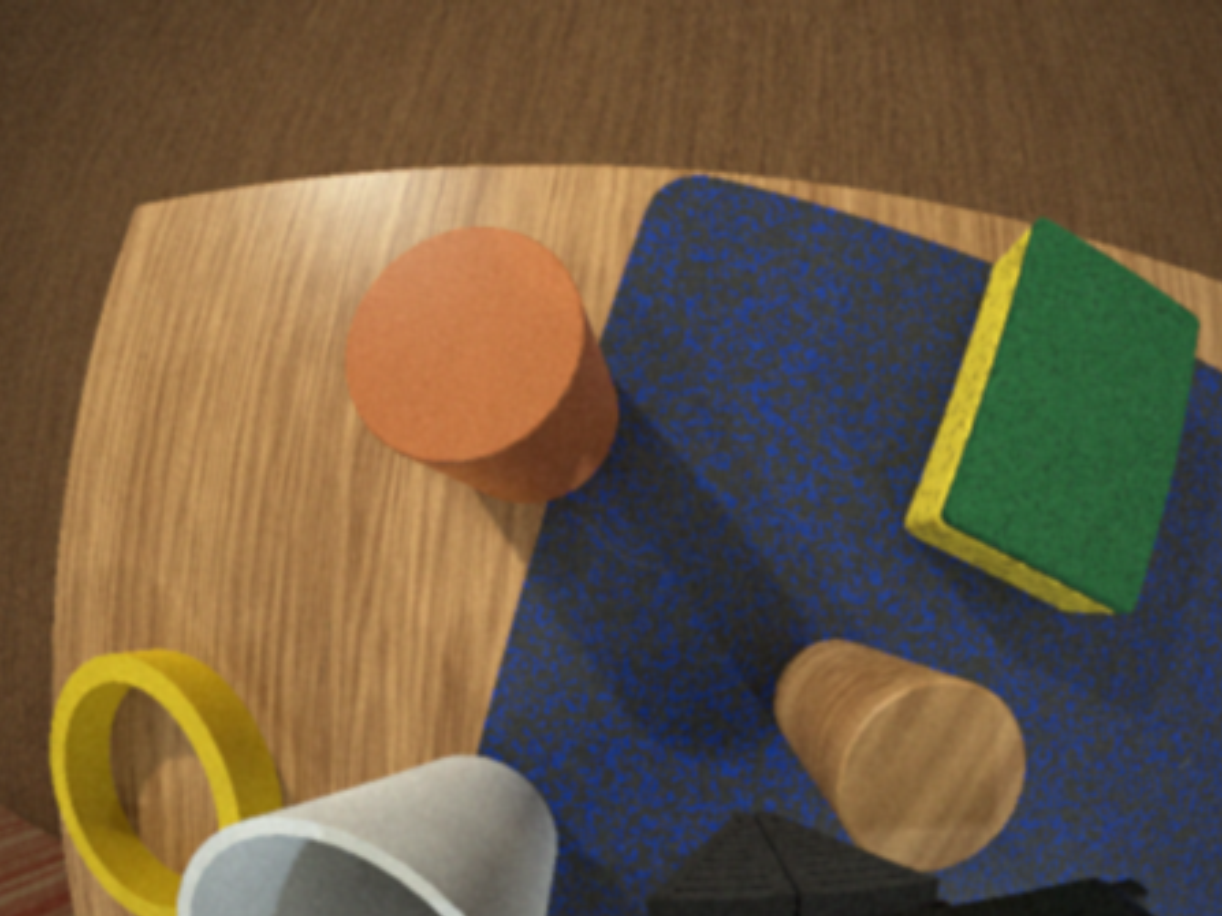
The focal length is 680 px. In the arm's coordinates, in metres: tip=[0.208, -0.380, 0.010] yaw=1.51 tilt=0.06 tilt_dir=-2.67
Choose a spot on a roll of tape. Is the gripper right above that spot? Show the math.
Roll of tape: pixel (91, 772)
Where the gripper would land: (733, 776)
Gap right in the picture ≈ -0.224 m
Gap up in the picture ≈ -0.021 m
Picture right, in the arm's axes = (cos(yaw), sin(yaw)) = (cos(1.51), sin(1.51)) = (0.061, 0.998)
Picture up, in the arm's axes = (-sin(yaw), cos(yaw)) = (-0.998, 0.061)
Move = gap right * picture right + gap up * picture up = -0.224 * (0.061, 0.998) + (-0.021) * (-0.998, 0.061) = (0.007, -0.225) m
Goal = tip + move = (0.208, -0.380) + (0.007, -0.225) = (0.215, -0.605) m
Length of the move = sqrt(0.007^2 + (-0.225)^2) = 0.225 m
Lined up (within 0.02 m)? 0.225 >= 0.02, so no
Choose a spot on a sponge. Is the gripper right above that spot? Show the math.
Sponge: pixel (1062, 425)
Where the gripper would land: (733, 776)
Gap right in the picture ≈ 0.082 m
Gap up in the picture ≈ 0.090 m
Picture right, in the arm's axes = (cos(yaw), sin(yaw)) = (cos(1.51), sin(1.51)) = (0.061, 0.998)
Picture up, in the arm's axes = (-sin(yaw), cos(yaw)) = (-0.998, 0.061)
Move = gap right * picture right + gap up * picture up = 0.082 * (0.061, 0.998) + 0.090 * (-0.998, 0.061) = (-0.085, 0.087) m
Goal = tip + move = (0.208, -0.380) + (-0.085, 0.087) = (0.123, -0.293) m
Length of the move = sqrt((-0.085)^2 + 0.087^2) = 0.122 m
Lined up (within 0.02 m)? 0.122 >= 0.02, so no
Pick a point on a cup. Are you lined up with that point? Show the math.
Cup: pixel (332, 911)
Where the gripper would land: (733, 776)
Gap right in the picture ≈ -0.098 m
Gap up in the picture ≈ -0.029 m
Picture right, in the arm's axes = (cos(yaw), sin(yaw)) = (cos(1.51), sin(1.51)) = (0.061, 0.998)
Picture up, in the arm's axes = (-sin(yaw), cos(yaw)) = (-0.998, 0.061)
Move = gap right * picture right + gap up * picture up = -0.098 * (0.061, 0.998) + (-0.029) * (-0.998, 0.061) = (0.023, -0.100) m
Goal = tip + move = (0.208, -0.380) + (0.023, -0.100) = (0.231, -0.480) m
Length of the move = sqrt(0.023^2 + (-0.100)^2) = 0.103 m
Lined up (within 0.02 m)? 0.103 >= 0.02, so no
